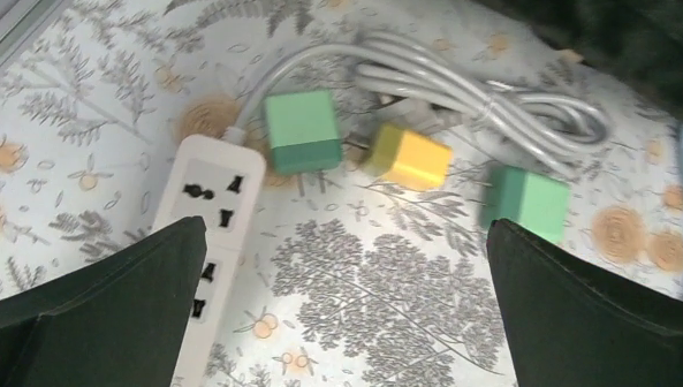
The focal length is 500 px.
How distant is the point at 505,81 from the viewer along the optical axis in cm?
33.8

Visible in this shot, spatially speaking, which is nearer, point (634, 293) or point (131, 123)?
point (634, 293)

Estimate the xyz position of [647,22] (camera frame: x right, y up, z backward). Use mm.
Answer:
(157, 88, -243)

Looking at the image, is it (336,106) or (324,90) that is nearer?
(324,90)

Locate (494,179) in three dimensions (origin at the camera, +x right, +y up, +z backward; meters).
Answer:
(0.100, 0.010, -0.319)

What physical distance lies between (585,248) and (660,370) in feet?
0.96

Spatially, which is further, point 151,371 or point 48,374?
point 151,371

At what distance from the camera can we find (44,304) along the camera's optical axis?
0.281 ft

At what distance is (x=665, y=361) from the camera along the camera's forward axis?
0.217ft

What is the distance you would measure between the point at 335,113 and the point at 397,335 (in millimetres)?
144

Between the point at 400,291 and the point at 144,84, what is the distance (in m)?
0.20

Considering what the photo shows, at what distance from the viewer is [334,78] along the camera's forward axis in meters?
0.32

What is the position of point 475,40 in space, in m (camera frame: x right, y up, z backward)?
(0.093, 0.107, -0.337)

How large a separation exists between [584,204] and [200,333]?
0.851 feet

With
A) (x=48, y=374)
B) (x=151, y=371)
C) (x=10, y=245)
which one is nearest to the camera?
(x=48, y=374)

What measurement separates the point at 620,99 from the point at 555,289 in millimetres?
308

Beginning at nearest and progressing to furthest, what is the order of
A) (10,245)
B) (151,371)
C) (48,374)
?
1. (48,374)
2. (151,371)
3. (10,245)

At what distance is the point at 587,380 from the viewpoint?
89 mm

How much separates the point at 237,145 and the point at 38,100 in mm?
126

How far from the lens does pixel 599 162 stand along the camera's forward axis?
1.119ft

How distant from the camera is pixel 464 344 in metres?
0.32

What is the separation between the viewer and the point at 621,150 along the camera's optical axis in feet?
1.13

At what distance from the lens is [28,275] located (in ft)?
0.93
